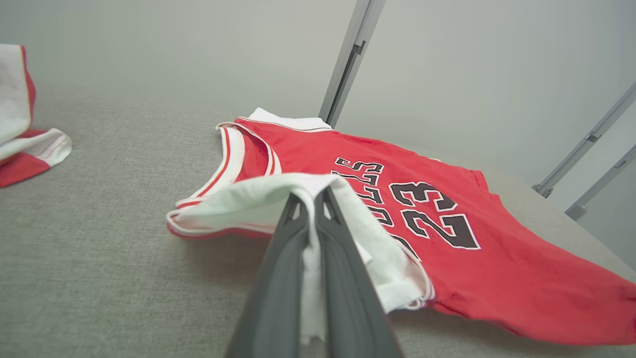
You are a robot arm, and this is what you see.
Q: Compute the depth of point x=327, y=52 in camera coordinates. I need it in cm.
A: 62.8 cm or so.
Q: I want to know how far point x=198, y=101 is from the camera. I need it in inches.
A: Somewhere near 25.4 in.
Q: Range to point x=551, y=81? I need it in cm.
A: Maybe 78.0 cm.
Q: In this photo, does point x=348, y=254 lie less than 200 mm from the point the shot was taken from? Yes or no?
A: Yes
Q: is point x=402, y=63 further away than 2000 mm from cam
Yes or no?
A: No
